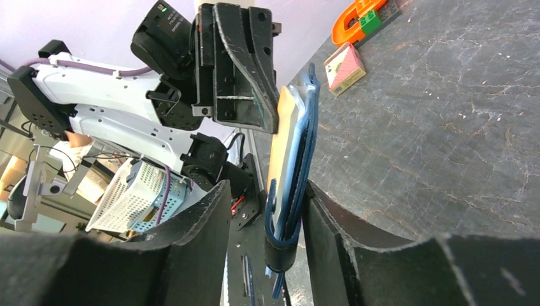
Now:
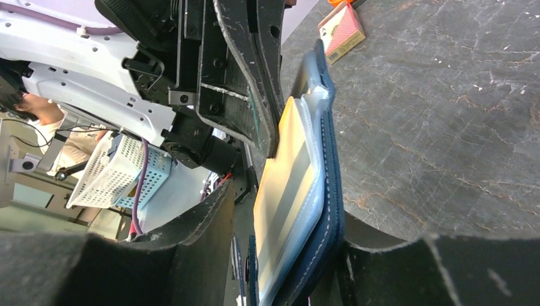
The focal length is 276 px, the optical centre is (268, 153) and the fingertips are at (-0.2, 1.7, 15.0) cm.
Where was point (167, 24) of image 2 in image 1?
[185, 59]
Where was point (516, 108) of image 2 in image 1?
[494, 133]
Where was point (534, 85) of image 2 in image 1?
[508, 113]
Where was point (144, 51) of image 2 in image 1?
[165, 82]
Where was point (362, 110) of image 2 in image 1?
[363, 137]
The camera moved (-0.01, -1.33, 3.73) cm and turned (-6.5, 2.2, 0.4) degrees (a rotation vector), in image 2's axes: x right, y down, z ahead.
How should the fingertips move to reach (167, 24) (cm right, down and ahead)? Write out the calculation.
Match in image 1: (185, 59)
Lens distortion: small
Corrected for the turn = (185, 59) rotated by (6.5, -2.2, -0.4) degrees = (168, 22)
Disparity in y = 22 − 24 = -2 px, too small to triangulate
Depth ≈ 23.5 cm
Right of the camera ≈ -8.7 cm
Down from the camera ≈ -11.1 cm
From the fingertips = (right, down, depth) − fingertips = (-8.7, -11.1, 23.5) − (-0.2, 1.7, 15.0) = (-8.5, -12.8, 8.5) cm
Between the fingers? no
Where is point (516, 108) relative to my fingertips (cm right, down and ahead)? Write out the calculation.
Match in image 1: (494, 133)
Lens distortion: small
Corrected for the turn = (494, 133) rotated by (6.5, -2.2, -0.4) degrees = (480, 101)
Disparity in x = 480 − 516 = -36 px
Pixels from centre = 480 − 268 = 212 px
Depth = (focal length × move right − pixels from centre × move ahead) / disparity = (276 × (-0.01) − 212 × 3.73) / (-36) = (-2.76 − 790.76) / (-36) = -793.52 / (-36) = 22.0 cm
Right of the camera ≈ 20.0 cm
Down from the camera ≈ -3.7 cm
From the fingertips = (right, down, depth) − fingertips = (20.0, -3.7, 22.0) − (-0.2, 1.7, 15.0) = (20.2, -5.4, 7.0) cm
Between the fingers? no
